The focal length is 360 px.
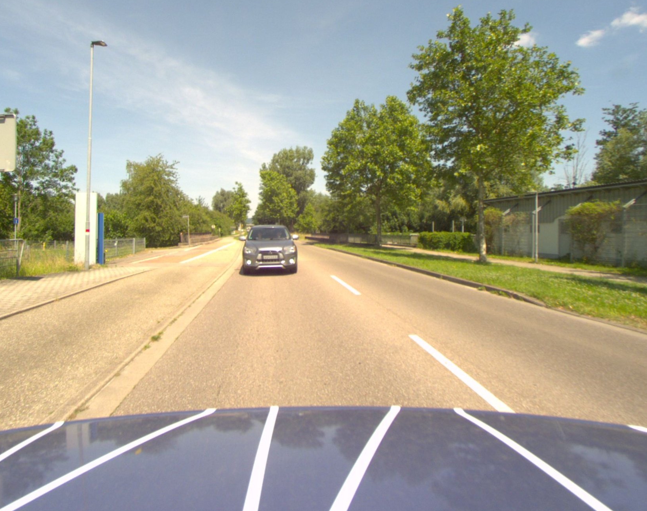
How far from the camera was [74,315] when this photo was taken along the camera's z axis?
620 centimetres

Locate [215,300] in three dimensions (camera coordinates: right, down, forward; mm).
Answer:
(-2580, 1043, 8147)

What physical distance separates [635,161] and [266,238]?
40.7 m

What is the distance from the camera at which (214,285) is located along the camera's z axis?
10045 millimetres

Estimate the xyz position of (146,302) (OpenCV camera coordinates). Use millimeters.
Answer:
(-3972, 1032, 7533)

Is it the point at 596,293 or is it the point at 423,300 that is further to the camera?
the point at 596,293

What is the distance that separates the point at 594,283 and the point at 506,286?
591 cm

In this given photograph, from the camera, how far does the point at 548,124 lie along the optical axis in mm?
17945

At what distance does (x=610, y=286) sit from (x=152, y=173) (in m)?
34.6

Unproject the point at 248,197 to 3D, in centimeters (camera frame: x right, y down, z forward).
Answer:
(-1561, -1170, 6980)

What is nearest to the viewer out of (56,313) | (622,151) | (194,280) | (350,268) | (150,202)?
(56,313)

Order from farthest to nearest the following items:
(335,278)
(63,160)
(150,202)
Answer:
(63,160) > (150,202) > (335,278)

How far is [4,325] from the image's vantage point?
5.23 m

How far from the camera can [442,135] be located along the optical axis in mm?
17168

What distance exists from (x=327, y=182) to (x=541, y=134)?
54.7ft

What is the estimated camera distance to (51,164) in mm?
33616

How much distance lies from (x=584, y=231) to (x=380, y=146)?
13238 mm

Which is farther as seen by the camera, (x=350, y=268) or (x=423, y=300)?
(x=350, y=268)

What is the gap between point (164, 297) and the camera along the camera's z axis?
815 centimetres

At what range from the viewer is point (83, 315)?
627cm

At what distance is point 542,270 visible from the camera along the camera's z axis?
20098 millimetres

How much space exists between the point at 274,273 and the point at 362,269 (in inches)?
157

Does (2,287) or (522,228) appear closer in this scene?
(2,287)
